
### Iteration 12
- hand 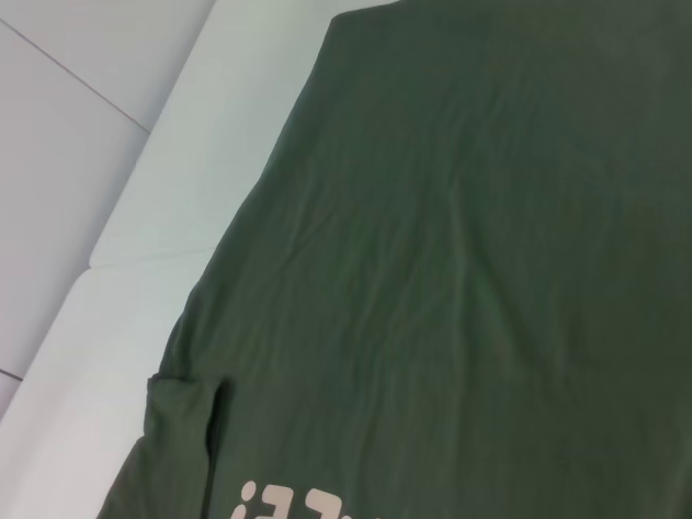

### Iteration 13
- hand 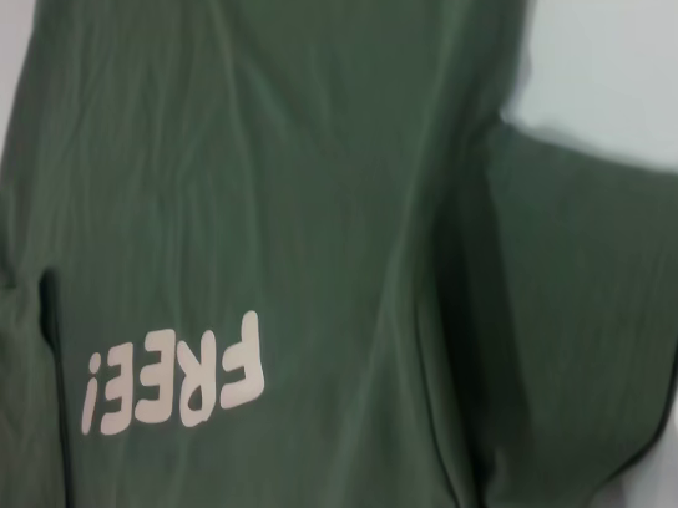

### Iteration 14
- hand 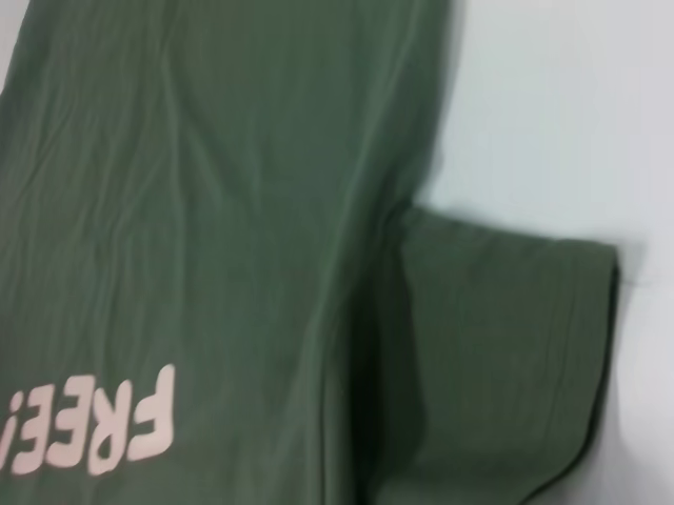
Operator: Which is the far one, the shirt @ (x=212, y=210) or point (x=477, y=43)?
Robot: shirt @ (x=212, y=210)
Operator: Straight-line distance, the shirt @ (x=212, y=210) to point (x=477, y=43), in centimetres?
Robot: 17.3
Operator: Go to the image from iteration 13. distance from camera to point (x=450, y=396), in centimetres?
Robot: 29.3
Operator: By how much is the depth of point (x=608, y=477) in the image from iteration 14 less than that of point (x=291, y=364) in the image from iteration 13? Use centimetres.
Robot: 16.2
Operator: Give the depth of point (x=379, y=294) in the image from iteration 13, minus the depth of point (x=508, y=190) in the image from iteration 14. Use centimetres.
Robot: 7.8
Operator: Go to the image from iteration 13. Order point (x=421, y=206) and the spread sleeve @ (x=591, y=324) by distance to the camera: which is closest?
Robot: spread sleeve @ (x=591, y=324)
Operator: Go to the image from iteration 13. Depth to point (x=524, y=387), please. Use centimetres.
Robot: 27.5
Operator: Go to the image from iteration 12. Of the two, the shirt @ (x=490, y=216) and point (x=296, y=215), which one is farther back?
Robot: point (x=296, y=215)
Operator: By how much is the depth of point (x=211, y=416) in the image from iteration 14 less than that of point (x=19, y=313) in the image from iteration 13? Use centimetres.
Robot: 25.1
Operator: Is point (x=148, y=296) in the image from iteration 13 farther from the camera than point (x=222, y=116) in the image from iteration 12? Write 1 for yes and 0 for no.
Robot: 0
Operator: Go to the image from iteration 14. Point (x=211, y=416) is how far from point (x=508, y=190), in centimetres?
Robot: 17.9
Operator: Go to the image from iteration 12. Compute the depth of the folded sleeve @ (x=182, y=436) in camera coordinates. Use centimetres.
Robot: 52.9
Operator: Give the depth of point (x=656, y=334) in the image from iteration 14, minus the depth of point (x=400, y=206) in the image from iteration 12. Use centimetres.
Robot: -30.2
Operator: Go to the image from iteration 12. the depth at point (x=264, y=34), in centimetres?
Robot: 87.9
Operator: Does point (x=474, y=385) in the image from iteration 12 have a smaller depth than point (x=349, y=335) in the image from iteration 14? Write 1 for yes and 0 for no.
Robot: 0
